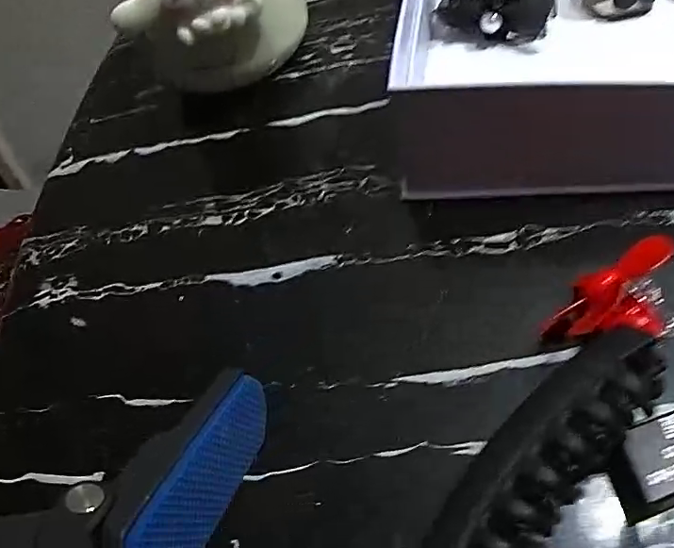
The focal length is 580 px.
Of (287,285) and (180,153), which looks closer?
(287,285)

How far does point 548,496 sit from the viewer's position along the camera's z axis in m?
0.142

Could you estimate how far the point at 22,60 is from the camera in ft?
2.284

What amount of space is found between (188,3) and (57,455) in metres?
0.206

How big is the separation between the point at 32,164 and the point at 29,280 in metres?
0.685

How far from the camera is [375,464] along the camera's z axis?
0.609 ft

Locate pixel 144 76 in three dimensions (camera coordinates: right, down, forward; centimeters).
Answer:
(-13.7, -12.6, 36.3)

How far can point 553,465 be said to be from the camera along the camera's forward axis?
0.471 ft

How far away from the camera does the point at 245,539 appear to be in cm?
18.1

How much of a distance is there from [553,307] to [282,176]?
140 mm

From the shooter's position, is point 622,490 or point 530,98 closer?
point 622,490

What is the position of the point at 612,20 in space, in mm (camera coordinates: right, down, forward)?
(155, -148, 285)

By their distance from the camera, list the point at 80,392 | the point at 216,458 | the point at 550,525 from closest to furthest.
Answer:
the point at 216,458 → the point at 550,525 → the point at 80,392

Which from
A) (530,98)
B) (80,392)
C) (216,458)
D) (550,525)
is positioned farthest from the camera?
(80,392)

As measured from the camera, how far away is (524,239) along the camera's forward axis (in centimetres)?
22.0

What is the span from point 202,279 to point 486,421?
0.133 m

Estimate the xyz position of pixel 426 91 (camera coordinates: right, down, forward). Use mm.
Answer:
(31, -65, 198)

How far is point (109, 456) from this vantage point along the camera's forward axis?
0.210 meters

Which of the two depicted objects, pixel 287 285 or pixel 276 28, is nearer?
pixel 287 285

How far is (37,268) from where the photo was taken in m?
0.281

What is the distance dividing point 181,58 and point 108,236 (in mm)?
99

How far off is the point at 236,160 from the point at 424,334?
139mm

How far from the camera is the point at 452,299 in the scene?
0.700 feet
